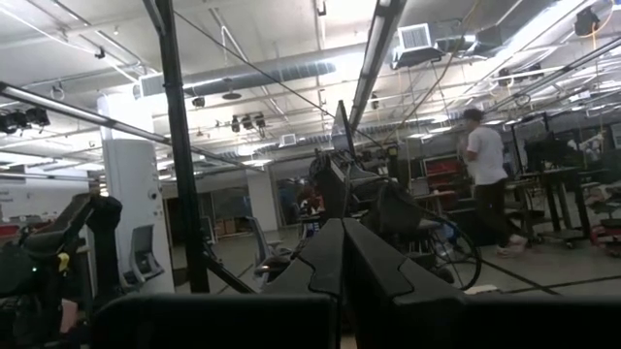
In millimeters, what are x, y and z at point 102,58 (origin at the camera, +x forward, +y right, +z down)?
(3027, -2028, -1143)

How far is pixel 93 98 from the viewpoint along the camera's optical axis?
3586 mm

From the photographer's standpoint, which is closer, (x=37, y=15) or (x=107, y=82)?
(x=37, y=15)

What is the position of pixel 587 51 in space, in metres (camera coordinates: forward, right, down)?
(3.908, 3.461, -1.561)

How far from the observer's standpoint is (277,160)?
4776mm

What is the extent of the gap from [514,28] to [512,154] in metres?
1.971

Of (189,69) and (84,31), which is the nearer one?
(84,31)

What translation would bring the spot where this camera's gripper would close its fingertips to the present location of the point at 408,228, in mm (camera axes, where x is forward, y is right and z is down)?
(345, 129, 57)

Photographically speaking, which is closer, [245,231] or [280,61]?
[280,61]

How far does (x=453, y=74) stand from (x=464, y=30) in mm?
1387

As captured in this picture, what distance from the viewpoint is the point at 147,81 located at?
344.1 centimetres

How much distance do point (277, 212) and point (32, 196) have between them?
3491mm

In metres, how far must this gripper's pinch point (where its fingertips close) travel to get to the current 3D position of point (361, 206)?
0.419

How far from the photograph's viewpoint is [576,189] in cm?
359.4

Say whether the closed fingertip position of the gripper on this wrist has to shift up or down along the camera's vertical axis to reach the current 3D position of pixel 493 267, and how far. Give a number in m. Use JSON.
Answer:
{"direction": "down", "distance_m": 0.941}

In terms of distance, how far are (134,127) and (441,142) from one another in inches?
162.56

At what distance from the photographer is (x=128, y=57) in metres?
3.194

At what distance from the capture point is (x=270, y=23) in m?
3.086

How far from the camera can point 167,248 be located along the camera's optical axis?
3.551 meters

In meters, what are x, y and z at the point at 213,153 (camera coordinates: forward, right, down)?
(4.735, -1.463, -0.341)

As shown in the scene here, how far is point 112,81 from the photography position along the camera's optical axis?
11.319 feet

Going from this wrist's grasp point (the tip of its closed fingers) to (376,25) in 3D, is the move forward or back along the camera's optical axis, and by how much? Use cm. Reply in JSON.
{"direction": "forward", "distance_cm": 254.8}

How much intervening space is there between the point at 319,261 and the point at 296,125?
16.089 ft

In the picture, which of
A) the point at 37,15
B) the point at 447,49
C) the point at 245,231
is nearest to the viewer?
the point at 37,15

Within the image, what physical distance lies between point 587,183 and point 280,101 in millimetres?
3950

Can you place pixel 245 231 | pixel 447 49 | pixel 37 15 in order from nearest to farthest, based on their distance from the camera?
pixel 37 15, pixel 447 49, pixel 245 231

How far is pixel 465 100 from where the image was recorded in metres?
4.798
